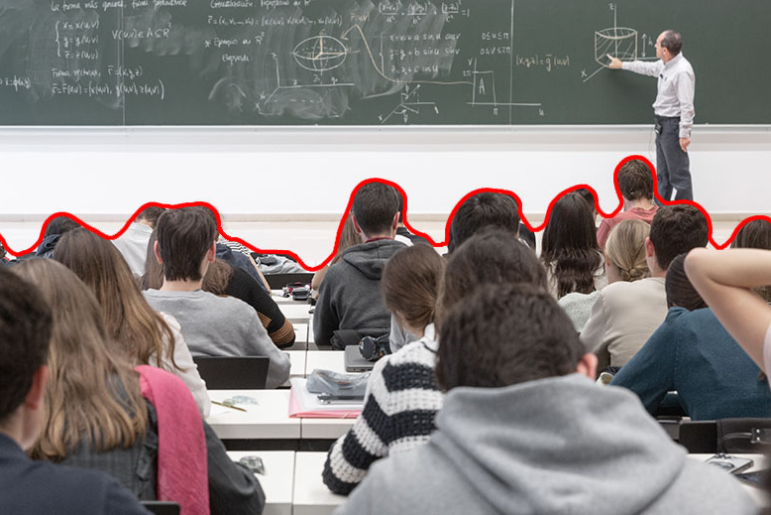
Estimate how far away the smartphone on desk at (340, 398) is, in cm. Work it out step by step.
Opposite edges: (317, 398), (363, 401)
True span ≈ 12.4 cm
Span in pixels = √((363 − 317)² + (401 − 398)²) = 46 px
Focal length ≈ 1080 px
Distance from the camera = focal length × true span ÷ span in pixels = 1080 × 12.4 ÷ 46 = 291.1 cm
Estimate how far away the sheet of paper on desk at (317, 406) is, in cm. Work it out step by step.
Opposite edges: (288, 399), (361, 402)
True span ≈ 19.3 cm
Span in pixels = √((361 − 288)² + (402 − 399)²) = 73 px
Distance from the camera = focal length × true span ÷ span in pixels = 1080 × 19.3 ÷ 73 = 285.5 cm
